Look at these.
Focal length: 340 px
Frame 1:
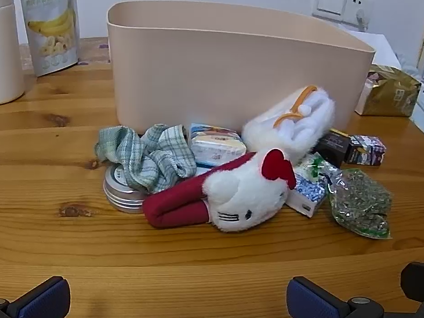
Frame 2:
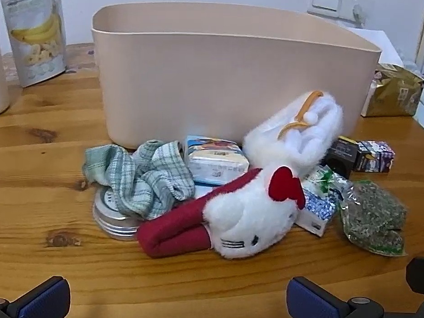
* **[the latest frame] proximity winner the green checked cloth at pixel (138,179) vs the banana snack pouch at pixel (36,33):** green checked cloth
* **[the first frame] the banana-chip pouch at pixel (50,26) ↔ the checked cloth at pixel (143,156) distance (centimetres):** 36.1
